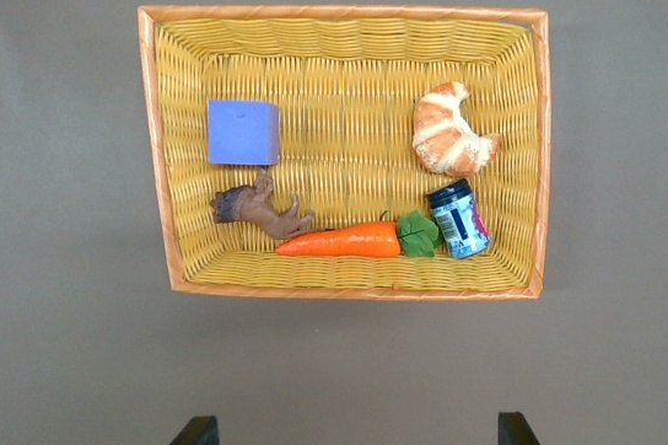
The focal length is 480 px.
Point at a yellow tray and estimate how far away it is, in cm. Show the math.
Location: (346, 70)
Edge pixels: (152, 153), (549, 153)
Size in the image = 549 − 152 = 397 px
Real size ≈ 39.4 cm
Distance from the camera = focal length × real size / size in the image = 480 × 39.4 / 397 = 47.6 cm
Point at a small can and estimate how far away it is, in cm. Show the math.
Location: (453, 203)
Edge pixels: (446, 186), (473, 253)
Size in the image = √((473 − 446)² + (253 − 186)²) = 72 px
Real size ≈ 7.6 cm
Distance from the camera = focal length × real size / size in the image = 480 × 7.6 / 72 = 50.7 cm
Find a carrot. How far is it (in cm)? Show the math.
Location: (373, 239)
Edge pixels: (291, 239), (398, 239)
Size in the image = 398 − 291 = 107 px
Real size ≈ 12.1 cm
Distance from the camera = focal length × real size / size in the image = 480 × 12.1 / 107 = 54.3 cm
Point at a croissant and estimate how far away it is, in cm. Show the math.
Location: (447, 146)
Edge pixels: (424, 96), (477, 172)
Size in the image = √((477 − 424)² + (172 − 96)²) = 93 px
Real size ≈ 9.7 cm
Distance from the camera = focal length × real size / size in the image = 480 × 9.7 / 93 = 50.1 cm
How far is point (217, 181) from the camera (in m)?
0.53
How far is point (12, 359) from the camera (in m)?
0.58
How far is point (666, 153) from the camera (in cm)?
52.8
